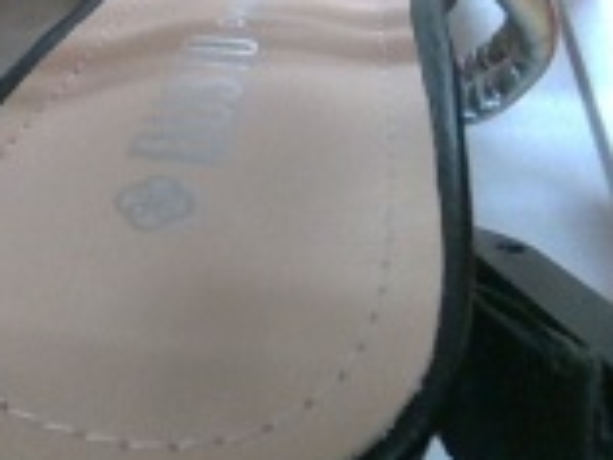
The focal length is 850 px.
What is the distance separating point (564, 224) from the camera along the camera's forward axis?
14.9 cm

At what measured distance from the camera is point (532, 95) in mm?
171

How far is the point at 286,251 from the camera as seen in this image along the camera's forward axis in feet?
0.221

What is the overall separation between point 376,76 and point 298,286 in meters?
0.030

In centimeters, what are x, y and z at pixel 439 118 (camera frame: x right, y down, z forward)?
(1.2, -1.0, 8.3)

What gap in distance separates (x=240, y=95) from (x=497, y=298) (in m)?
0.030

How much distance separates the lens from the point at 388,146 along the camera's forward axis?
7.9 cm

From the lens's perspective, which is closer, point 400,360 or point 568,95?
point 400,360

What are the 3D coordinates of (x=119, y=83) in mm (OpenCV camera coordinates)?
(-18, -15, 82)

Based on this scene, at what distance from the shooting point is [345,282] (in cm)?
6.6

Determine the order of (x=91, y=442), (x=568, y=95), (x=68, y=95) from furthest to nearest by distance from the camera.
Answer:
(x=568, y=95) → (x=68, y=95) → (x=91, y=442)

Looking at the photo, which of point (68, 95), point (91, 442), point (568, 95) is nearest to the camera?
point (91, 442)

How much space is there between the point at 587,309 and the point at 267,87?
0.034 metres

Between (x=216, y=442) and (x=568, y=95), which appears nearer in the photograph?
(x=216, y=442)

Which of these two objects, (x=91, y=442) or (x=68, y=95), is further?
(x=68, y=95)

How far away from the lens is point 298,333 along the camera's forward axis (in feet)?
0.203

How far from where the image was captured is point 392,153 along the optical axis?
7.8 centimetres

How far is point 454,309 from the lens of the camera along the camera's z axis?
0.066m

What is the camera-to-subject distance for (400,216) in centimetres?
7.2

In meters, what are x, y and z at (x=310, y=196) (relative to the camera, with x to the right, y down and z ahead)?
(0.000, -0.003, 0.072)

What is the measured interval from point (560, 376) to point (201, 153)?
34 millimetres
